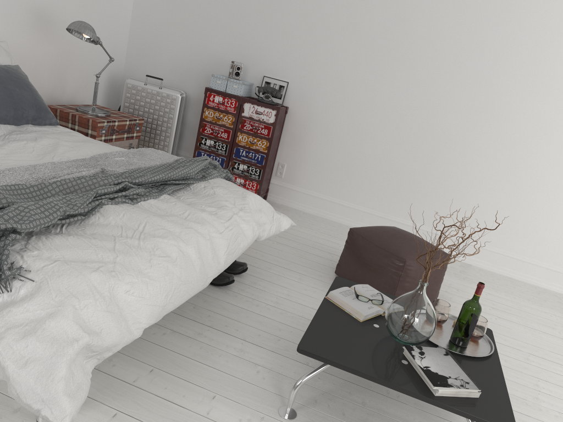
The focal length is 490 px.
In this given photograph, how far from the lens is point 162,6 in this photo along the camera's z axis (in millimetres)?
4787

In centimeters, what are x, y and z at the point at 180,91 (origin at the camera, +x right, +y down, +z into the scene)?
(-98, -116, 472)

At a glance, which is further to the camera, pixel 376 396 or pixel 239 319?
pixel 239 319

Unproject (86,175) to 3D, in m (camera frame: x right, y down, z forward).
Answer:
(-0.95, -0.17, 2.37)

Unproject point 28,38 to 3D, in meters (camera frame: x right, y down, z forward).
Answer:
(-1.97, -1.34, 3.80)

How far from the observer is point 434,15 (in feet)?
13.5

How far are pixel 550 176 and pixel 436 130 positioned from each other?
3.33 feet

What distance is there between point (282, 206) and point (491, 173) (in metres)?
1.91

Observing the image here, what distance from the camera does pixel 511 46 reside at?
399 centimetres

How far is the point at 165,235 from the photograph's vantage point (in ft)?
6.78

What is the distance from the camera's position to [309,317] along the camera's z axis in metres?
2.76

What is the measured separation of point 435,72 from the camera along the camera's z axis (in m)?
4.20

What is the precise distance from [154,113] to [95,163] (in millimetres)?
2291

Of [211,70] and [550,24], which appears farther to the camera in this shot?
[211,70]

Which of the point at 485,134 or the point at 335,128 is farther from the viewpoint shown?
the point at 335,128

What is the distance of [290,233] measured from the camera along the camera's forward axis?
4.07 m

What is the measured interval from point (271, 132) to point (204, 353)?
2627mm

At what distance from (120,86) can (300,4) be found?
2.05 metres

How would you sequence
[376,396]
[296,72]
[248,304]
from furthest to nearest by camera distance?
[296,72] > [248,304] > [376,396]

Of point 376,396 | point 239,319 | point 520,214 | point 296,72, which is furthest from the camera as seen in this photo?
point 296,72

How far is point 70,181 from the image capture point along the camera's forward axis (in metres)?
2.15

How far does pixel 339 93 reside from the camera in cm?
447

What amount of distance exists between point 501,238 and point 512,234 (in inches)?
4.0
